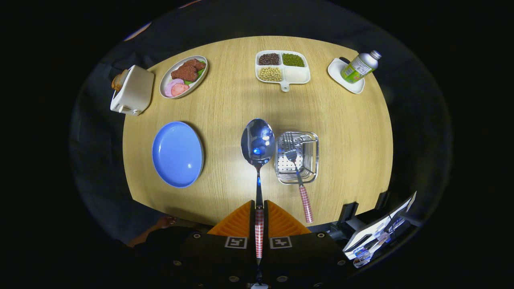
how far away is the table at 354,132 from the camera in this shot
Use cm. 30.0 centimeters.
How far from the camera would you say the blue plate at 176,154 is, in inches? 13.1 inches.
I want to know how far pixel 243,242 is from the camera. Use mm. 60 millimeters.
